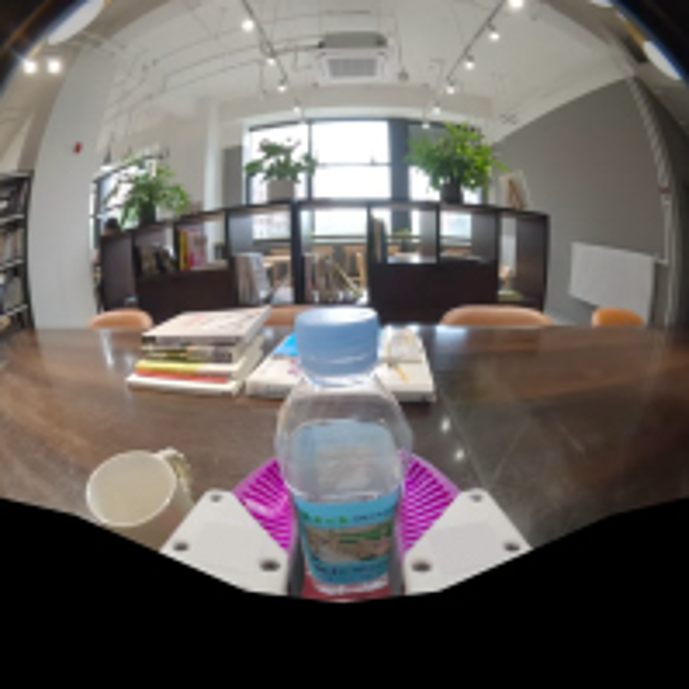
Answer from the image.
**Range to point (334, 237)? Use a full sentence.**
Point (334, 237) is at a depth of 17.7 feet.

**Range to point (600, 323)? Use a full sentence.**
Point (600, 323) is at a depth of 2.6 feet.

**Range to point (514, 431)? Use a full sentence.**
Point (514, 431) is at a depth of 1.1 feet.

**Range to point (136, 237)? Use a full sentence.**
Point (136, 237) is at a depth of 5.1 feet.

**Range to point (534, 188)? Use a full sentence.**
Point (534, 188) is at a depth of 11.8 feet.

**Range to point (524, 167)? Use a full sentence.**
Point (524, 167) is at a depth of 12.3 feet.

